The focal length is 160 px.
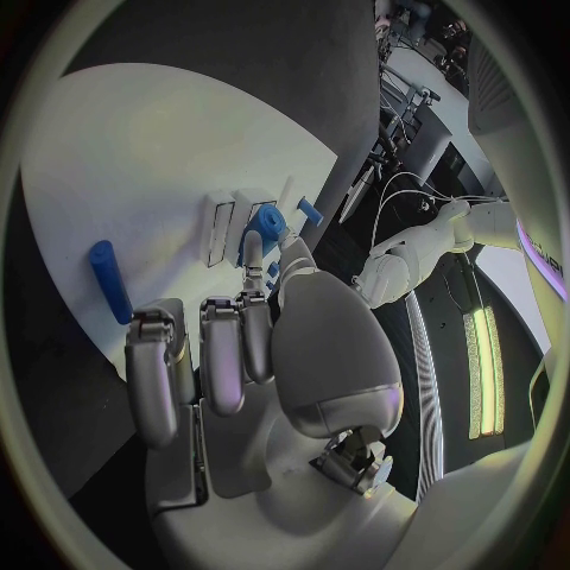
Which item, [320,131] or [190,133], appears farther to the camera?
[320,131]

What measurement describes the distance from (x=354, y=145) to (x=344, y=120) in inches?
5.86

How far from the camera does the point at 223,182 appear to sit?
4.41 inches

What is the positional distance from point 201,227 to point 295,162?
12.8 cm

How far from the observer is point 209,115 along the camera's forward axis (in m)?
0.069

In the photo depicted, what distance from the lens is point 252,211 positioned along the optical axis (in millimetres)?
134

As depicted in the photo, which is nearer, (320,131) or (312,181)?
(320,131)

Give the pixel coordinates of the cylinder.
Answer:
(109, 282)

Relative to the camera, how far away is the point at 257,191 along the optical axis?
14.4 cm

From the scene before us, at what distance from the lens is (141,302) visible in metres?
0.103

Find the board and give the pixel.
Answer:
(143, 156)

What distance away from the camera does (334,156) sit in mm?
261

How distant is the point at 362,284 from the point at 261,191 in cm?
28.3

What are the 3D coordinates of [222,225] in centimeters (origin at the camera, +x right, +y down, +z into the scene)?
(-4.8, -4.0, 12.4)

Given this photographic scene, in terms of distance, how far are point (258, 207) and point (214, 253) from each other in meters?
0.052

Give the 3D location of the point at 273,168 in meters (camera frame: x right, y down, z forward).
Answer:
(-0.007, -0.097, 0.150)

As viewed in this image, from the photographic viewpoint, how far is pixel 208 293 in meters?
0.189

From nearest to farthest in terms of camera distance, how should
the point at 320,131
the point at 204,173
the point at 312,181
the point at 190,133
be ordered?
the point at 190,133, the point at 204,173, the point at 320,131, the point at 312,181

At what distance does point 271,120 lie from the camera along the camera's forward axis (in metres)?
0.107
